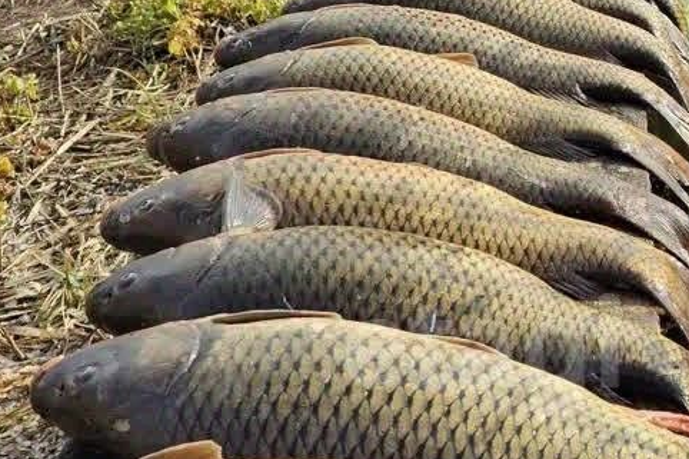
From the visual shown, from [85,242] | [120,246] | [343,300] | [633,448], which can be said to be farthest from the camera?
[85,242]

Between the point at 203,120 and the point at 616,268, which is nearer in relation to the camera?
the point at 616,268

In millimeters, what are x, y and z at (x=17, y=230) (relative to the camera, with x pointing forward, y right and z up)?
(4676, -1044, -1)

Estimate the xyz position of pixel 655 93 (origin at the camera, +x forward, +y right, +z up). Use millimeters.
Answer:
(3472, 778, 339)

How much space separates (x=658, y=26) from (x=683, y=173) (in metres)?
0.61

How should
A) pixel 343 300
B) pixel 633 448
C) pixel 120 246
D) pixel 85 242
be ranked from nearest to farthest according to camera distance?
1. pixel 633 448
2. pixel 343 300
3. pixel 120 246
4. pixel 85 242

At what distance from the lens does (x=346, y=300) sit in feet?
8.18

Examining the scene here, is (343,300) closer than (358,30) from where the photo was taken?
Yes

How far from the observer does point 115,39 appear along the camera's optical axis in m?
5.84

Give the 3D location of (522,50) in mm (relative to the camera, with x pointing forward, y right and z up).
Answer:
(3424, 436, 438)

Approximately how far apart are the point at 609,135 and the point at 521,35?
20.2 inches

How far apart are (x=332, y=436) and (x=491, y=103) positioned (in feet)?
4.20

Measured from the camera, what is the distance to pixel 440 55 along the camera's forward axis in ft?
10.9

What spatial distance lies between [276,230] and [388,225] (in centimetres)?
23

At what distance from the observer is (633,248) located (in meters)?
2.73

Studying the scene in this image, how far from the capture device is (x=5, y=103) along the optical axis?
540cm

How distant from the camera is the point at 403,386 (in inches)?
83.3

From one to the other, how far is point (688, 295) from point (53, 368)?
123cm

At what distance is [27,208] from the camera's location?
4822 mm

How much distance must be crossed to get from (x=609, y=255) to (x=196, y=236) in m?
0.83

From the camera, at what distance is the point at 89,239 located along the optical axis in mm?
4535

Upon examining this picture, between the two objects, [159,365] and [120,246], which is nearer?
[159,365]

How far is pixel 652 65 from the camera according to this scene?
142 inches
